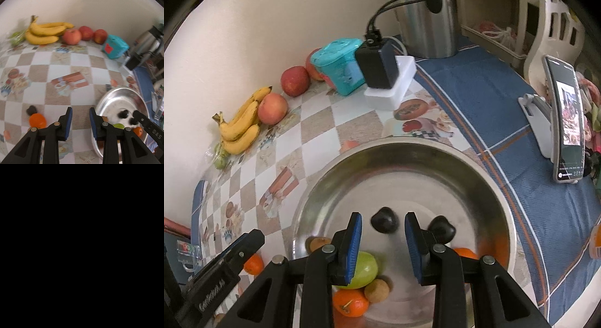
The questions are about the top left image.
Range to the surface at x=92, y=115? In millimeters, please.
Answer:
Its depth is about 90 millimeters.
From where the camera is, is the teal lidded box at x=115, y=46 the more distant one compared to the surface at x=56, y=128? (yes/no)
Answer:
Yes
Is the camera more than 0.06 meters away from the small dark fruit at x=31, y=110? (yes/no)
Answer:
Yes
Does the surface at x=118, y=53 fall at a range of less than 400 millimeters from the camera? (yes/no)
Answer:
Yes
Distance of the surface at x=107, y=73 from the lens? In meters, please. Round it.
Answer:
0.26 meters, roughly.
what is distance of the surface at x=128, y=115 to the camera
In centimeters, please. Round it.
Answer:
About 18 centimeters from the camera.
